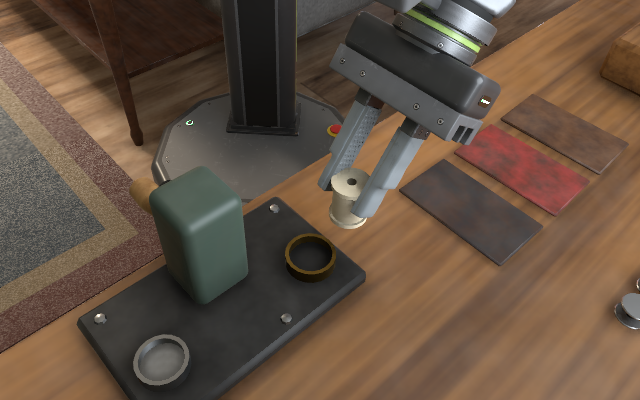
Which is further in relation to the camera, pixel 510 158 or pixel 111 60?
pixel 111 60

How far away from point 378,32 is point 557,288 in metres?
0.264

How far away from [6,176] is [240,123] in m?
0.758

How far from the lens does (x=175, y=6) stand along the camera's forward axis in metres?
1.804

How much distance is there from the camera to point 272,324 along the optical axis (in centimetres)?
41.6

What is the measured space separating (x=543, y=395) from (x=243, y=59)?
3.278 ft

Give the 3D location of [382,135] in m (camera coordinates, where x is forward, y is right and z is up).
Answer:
(0.591, 0.068, 0.070)

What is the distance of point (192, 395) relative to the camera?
0.377 m

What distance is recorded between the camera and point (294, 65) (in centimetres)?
125.9

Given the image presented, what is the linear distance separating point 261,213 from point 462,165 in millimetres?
218

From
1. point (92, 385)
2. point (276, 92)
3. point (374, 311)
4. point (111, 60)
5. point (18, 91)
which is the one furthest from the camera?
point (18, 91)

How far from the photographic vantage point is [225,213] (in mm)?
370

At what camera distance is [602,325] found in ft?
1.452

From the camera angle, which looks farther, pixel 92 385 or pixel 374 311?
pixel 374 311

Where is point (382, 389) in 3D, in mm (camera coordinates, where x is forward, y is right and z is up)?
(399, 46, -138)

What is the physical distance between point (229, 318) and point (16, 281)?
1.161 m

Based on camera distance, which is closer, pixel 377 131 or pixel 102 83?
pixel 377 131

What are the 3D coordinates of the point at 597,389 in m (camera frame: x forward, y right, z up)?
(0.406, 0.206, -0.140)

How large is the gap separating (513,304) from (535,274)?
0.041 meters

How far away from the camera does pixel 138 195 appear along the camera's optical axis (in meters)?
0.455

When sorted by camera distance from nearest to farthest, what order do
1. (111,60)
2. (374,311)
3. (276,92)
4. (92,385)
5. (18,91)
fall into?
(92,385) → (374,311) → (276,92) → (111,60) → (18,91)

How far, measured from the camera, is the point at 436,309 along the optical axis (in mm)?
447

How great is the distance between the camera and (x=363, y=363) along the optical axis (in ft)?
1.353
